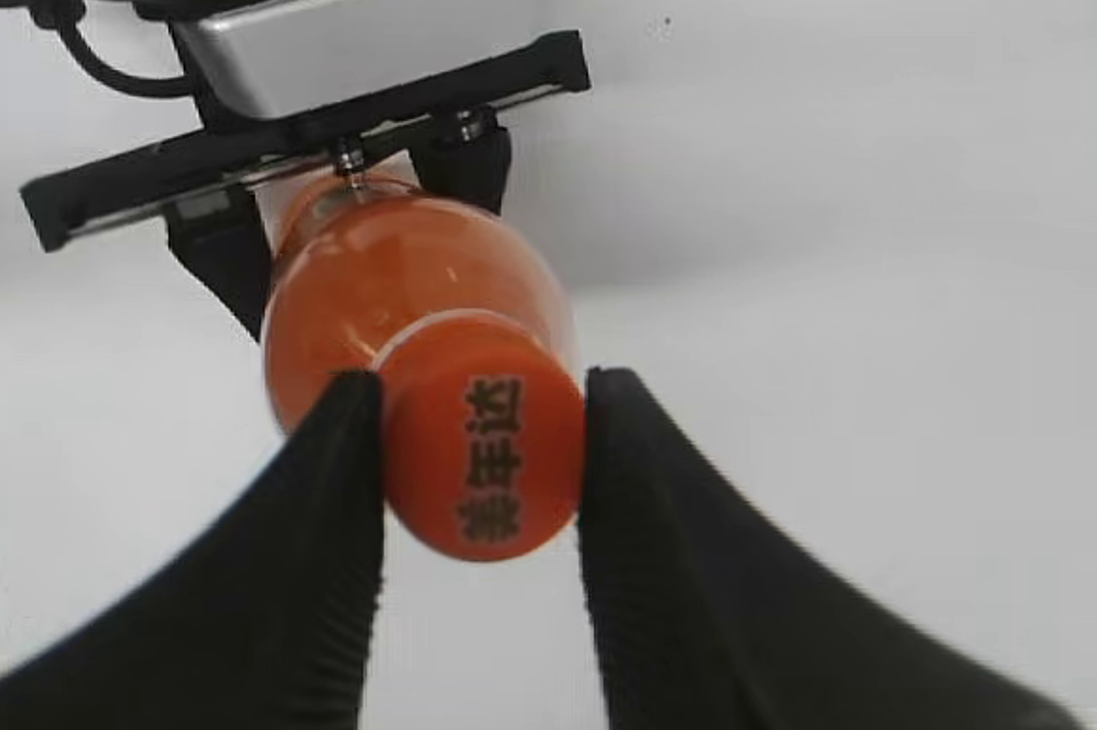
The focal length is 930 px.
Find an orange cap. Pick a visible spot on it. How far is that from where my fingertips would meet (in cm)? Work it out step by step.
Where the fingertips would meet: pixel (487, 443), depth ≈ 12.1 cm
Orange cap: pixel (485, 415), depth ≈ 11.4 cm
Ahead = object depth - fingertip depth = 11.4 - 12.1 = -0.7 cm
Right of the fingertips ≈ 0.0 cm
Down from the fingertips ≈ -0.5 cm
Total distance = √(ahead² + right² + down²) = √((-0.7)² + 0.0² + (-0.5)²) = 0.9 cm
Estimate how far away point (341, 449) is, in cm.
9.6
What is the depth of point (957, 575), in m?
0.413
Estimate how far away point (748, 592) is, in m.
0.072
